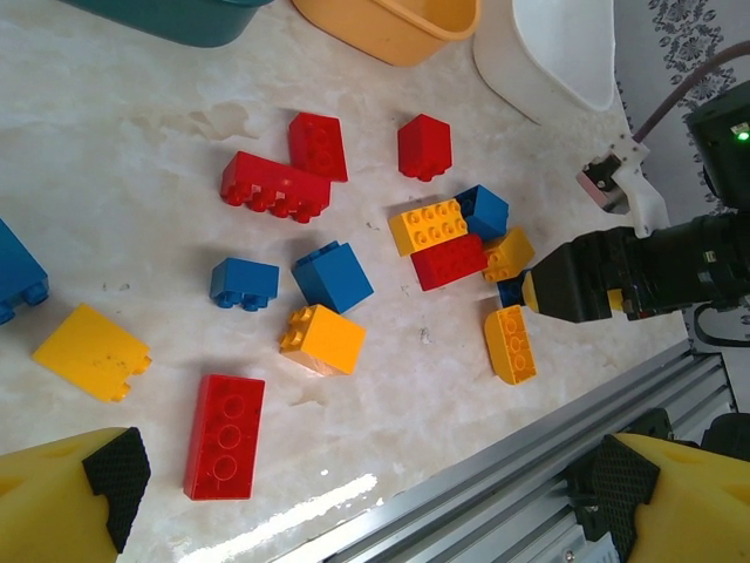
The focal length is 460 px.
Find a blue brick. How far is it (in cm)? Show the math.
Location: (332, 280)
Opposite edges: (316, 251), (347, 308)
Size in the image = √((347 - 316)² + (308 - 251)²) = 65 px
Physical size ≈ 4.1 cm
Distance = focal length · physical size / size in the image = 460 · 4.1 / 65 = 29.0 cm
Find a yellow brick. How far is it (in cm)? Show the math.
Location: (89, 351)
Opposite edges: (57, 330), (125, 377)
Size in the image = √((125 - 57)² + (377 - 330)²) = 83 px
Physical size ≈ 3.7 cm
Distance = focal length · physical size / size in the image = 460 · 3.7 / 83 = 20.5 cm
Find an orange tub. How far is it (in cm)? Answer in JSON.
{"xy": [400, 32], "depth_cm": 35.1}
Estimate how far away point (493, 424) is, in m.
0.39
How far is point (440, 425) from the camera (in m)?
0.36
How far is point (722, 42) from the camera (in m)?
0.62
